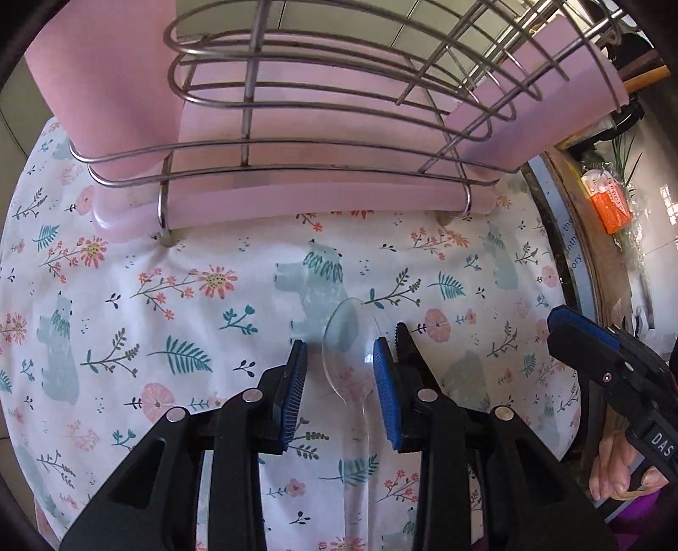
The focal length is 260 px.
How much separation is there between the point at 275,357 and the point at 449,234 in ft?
0.491

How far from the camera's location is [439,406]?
0.237 feet

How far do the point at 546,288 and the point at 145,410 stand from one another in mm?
330

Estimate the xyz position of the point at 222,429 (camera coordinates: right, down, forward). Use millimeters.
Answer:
(-34, 43, 60)

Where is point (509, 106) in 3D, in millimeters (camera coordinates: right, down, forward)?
(92, -95, 96)

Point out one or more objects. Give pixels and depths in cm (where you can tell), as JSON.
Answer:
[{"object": "floral-print cloth", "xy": [169, 296], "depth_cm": 11.2}, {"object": "clear plastic spoon", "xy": [345, 364]}]

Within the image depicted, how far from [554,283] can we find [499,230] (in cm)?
9.0

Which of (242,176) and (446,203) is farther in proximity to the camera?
(446,203)

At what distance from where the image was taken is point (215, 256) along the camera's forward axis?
126mm

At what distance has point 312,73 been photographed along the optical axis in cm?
16.2

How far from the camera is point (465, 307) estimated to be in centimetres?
16.9

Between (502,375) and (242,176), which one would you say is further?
(502,375)

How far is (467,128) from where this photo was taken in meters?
0.096

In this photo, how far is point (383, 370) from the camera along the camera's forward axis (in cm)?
9.8

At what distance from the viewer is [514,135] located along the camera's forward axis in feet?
0.351

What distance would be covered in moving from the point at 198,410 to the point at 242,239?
9.2cm

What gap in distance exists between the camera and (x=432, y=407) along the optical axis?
7.2 centimetres

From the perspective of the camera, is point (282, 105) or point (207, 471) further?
point (207, 471)
